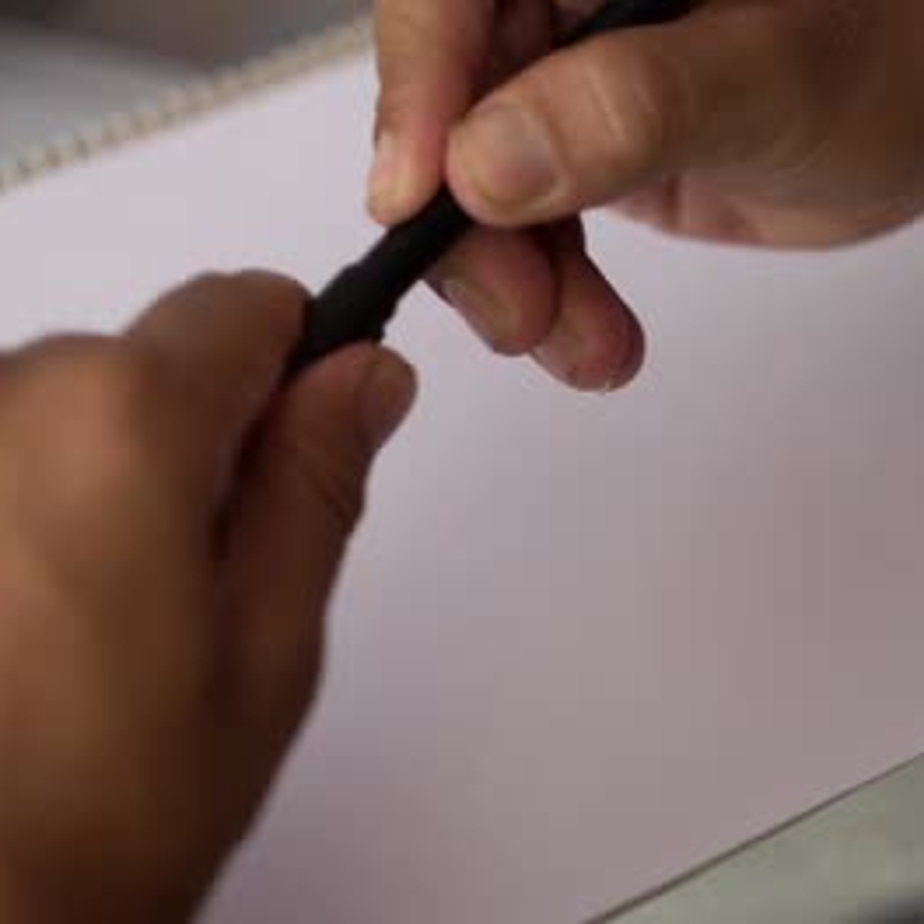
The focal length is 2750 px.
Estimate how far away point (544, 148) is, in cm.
48.8
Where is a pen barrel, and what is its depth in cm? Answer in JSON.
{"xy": [379, 281], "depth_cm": 47.4}
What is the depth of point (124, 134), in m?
0.617
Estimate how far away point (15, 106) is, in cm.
63.6
